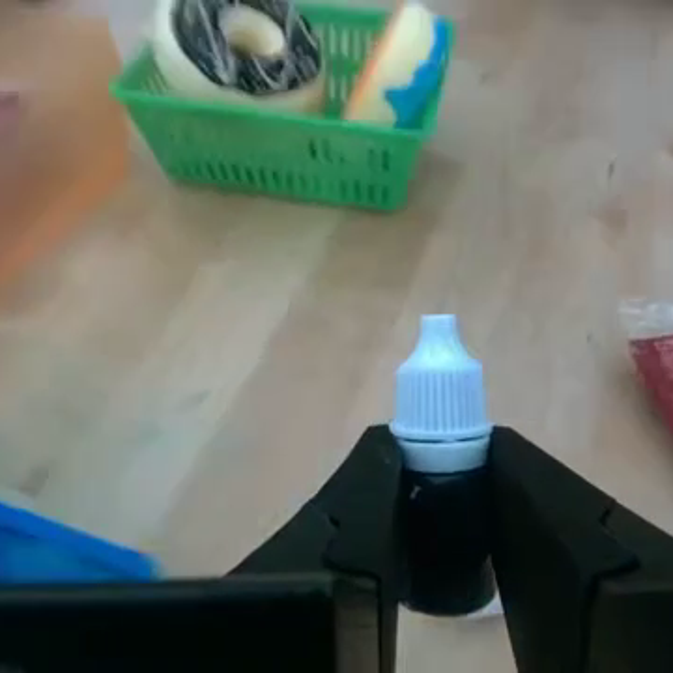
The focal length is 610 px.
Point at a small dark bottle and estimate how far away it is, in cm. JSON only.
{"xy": [442, 429], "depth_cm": 9.8}
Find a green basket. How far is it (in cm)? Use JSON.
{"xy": [326, 159], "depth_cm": 28.5}
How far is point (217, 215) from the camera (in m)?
0.310
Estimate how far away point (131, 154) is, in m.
0.338
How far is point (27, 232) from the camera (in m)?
0.282
